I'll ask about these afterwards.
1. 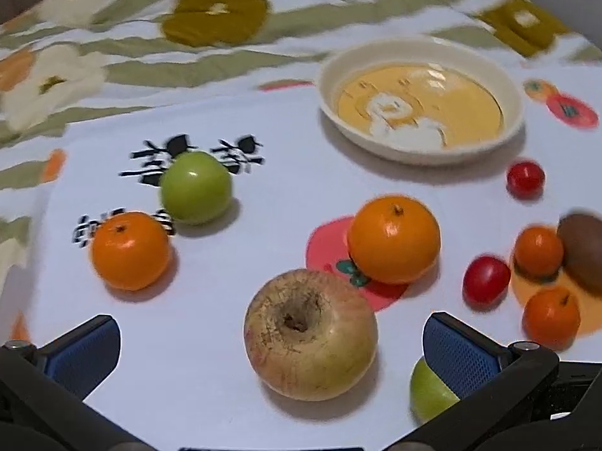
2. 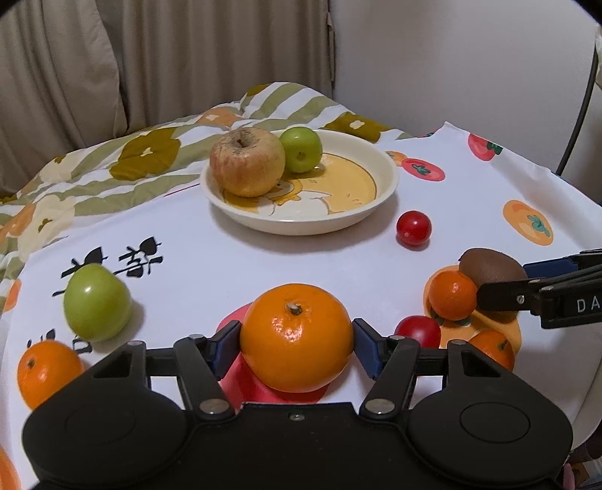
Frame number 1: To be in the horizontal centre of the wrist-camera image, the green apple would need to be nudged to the right.
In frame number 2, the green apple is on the left.
